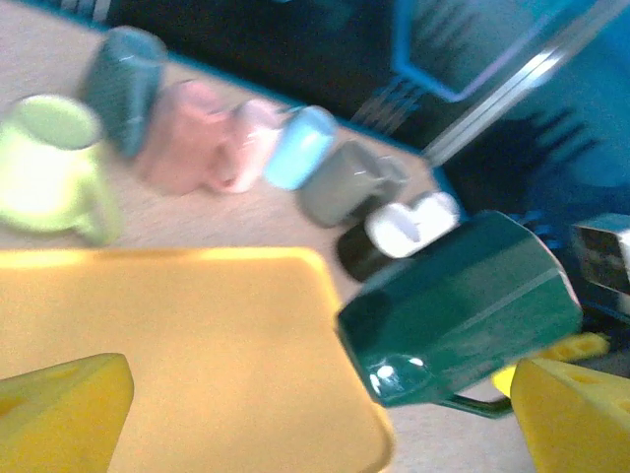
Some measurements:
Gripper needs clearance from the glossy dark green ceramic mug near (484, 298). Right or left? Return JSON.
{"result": "left"}
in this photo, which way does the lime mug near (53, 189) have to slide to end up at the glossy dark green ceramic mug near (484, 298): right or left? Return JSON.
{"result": "right"}
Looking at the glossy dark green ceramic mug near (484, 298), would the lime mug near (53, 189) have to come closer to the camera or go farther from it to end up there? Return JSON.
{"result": "closer"}
